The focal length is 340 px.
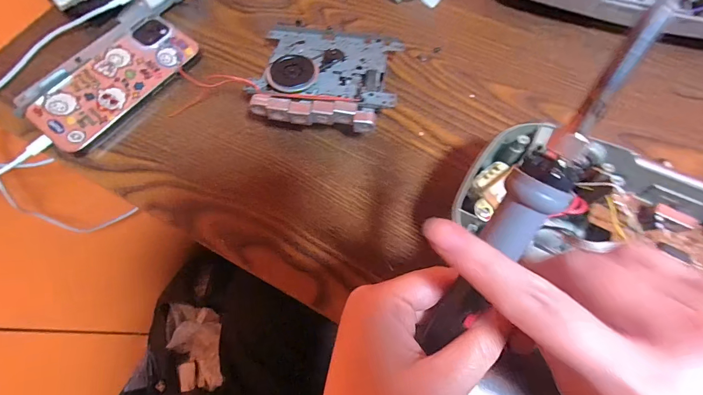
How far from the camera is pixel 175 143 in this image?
28.9 cm

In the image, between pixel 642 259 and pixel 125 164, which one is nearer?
pixel 642 259

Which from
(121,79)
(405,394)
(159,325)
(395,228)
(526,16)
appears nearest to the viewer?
(405,394)

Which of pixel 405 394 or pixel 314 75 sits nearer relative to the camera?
pixel 405 394

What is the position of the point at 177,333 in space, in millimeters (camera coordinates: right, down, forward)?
(-336, 263, 664)

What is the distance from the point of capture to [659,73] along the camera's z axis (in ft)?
1.014

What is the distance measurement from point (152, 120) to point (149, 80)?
3.6 centimetres

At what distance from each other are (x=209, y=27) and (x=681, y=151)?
1.430ft

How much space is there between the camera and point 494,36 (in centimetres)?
33.4

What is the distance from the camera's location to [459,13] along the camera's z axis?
1.138 ft

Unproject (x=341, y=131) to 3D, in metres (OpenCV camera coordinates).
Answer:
(-0.009, -0.057, 0.295)

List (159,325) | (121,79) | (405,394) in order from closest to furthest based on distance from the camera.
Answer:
(405,394)
(121,79)
(159,325)

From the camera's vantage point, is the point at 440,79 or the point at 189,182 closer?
the point at 189,182

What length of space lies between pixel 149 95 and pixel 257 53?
0.102m

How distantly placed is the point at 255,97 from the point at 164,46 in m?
0.124

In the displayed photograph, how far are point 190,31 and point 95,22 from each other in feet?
0.306

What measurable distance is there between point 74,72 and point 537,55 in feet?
1.374

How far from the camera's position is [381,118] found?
0.300 metres

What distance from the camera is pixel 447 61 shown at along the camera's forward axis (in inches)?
12.68

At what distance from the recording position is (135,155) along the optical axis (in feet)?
0.927

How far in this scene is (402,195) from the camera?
27.4 centimetres

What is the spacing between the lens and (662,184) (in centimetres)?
23.8

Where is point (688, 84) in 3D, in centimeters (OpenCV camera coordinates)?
(30.1, -10.1, 30.7)
